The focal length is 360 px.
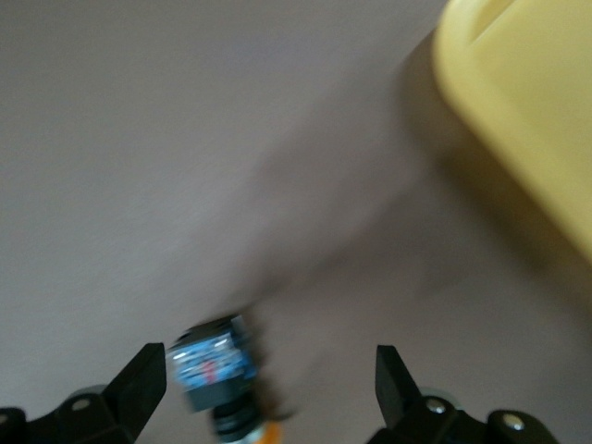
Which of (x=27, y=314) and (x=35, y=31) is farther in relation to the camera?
(x=27, y=314)

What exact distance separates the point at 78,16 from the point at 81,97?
43 mm

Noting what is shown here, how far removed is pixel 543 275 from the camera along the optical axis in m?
0.203

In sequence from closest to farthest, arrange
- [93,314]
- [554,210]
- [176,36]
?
1. [554,210]
2. [176,36]
3. [93,314]

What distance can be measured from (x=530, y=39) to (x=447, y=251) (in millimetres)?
119

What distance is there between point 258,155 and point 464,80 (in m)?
0.109

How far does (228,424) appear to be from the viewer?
7.48 inches

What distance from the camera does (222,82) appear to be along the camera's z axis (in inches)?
7.69

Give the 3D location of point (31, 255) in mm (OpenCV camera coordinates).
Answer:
(-161, 19, 214)

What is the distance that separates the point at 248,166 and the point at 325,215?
0.052 meters

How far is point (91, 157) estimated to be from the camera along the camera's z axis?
0.204 metres

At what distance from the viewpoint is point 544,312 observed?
207mm

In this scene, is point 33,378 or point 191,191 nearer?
point 191,191

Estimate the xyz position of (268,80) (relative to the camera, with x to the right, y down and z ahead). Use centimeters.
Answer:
(-1.6, -7.8, 19.4)

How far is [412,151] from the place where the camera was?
0.195 m

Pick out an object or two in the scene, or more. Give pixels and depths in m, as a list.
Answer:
- button [218,371]: 0.187 m

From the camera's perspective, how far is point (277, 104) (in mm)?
196

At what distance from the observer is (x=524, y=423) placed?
0.311ft
